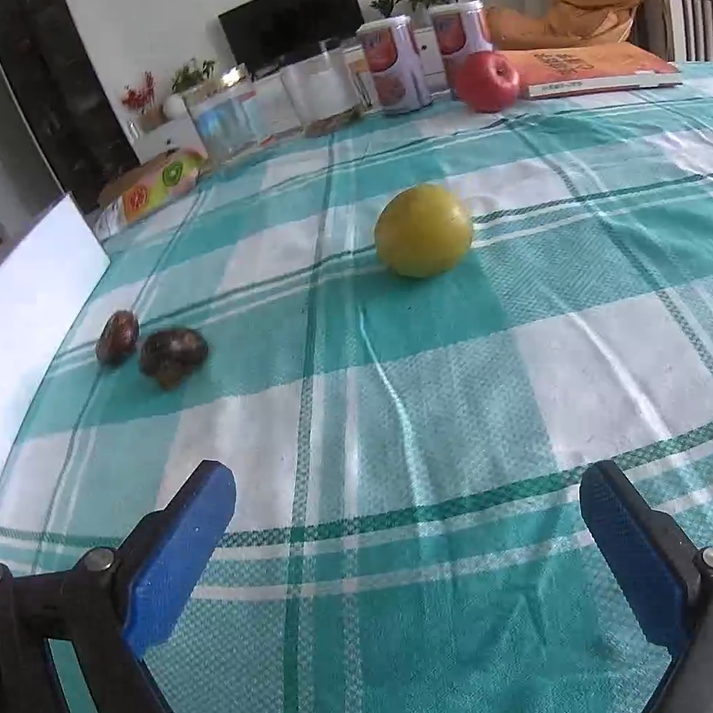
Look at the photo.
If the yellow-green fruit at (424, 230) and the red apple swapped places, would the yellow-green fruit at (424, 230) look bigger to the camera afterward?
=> no
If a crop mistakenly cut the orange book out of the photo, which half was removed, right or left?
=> right
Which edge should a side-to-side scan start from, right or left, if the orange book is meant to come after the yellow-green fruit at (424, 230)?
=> left
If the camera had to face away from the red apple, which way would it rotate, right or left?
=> left
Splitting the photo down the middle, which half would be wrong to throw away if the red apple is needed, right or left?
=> right
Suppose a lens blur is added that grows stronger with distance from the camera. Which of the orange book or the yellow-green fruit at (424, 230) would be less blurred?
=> the yellow-green fruit
